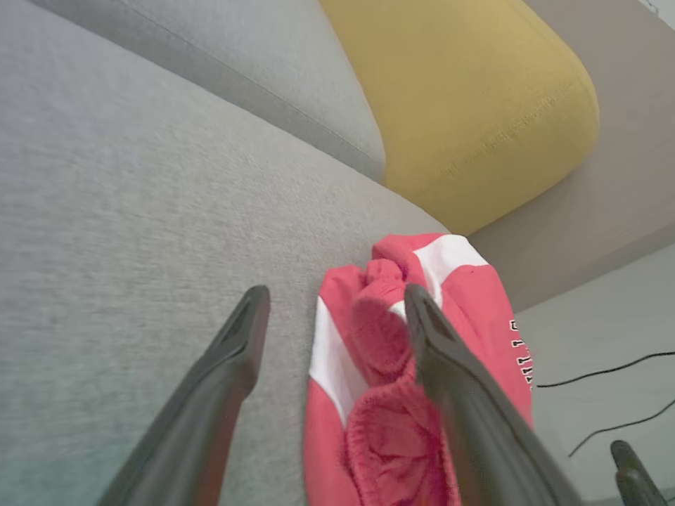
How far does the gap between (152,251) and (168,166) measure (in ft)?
0.204

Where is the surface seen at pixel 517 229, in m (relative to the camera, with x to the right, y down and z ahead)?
(0.416, -0.054, 0.797)

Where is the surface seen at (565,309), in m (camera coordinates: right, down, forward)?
(0.612, 0.152, 0.912)

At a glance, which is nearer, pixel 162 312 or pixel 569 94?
pixel 162 312

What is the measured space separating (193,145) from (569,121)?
1.931 ft

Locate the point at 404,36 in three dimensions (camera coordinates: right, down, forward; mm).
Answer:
(130, -421, 679)

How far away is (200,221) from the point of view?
0.586ft

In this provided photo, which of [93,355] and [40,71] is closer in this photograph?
[93,355]

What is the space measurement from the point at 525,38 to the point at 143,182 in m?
0.671

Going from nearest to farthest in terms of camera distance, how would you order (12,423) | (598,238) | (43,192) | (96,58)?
(12,423) → (43,192) → (96,58) → (598,238)

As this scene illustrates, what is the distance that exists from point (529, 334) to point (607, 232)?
356 mm

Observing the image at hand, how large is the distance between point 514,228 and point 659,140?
0.309 meters

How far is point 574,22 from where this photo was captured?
78.7cm

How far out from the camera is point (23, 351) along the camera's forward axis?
96 mm

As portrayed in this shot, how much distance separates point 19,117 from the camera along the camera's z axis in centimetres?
13.9

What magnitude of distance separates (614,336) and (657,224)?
0.323 meters

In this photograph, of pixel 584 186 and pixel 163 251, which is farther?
pixel 584 186

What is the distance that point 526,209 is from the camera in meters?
0.789

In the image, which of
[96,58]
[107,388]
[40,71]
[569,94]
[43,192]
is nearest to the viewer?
[107,388]

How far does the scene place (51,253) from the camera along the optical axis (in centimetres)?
11.7

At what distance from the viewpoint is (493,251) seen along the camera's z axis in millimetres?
822

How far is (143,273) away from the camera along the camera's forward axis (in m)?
0.139

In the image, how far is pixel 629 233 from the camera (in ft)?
2.237
